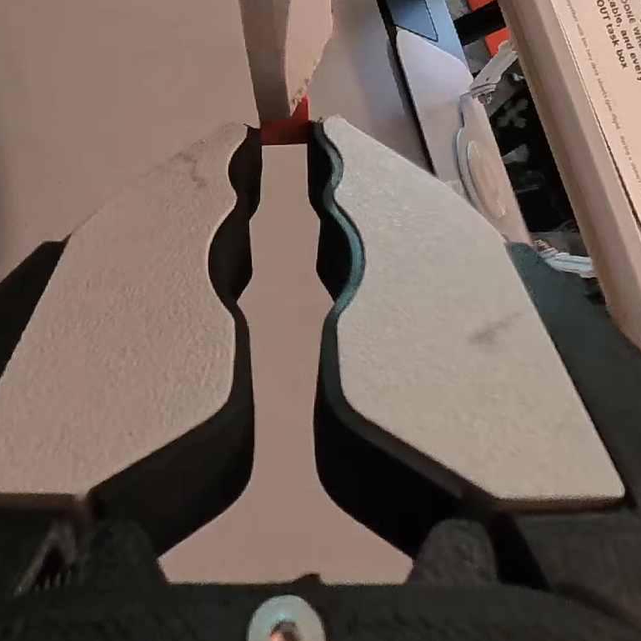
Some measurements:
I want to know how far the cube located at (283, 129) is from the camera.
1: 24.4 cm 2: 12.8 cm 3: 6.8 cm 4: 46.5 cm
2
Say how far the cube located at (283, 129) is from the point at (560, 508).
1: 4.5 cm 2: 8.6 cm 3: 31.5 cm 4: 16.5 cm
2
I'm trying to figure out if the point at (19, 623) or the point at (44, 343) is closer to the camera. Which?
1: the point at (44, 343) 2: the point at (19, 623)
2
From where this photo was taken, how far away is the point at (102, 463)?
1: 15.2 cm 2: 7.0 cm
2
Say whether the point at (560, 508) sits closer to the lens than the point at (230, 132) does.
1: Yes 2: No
1
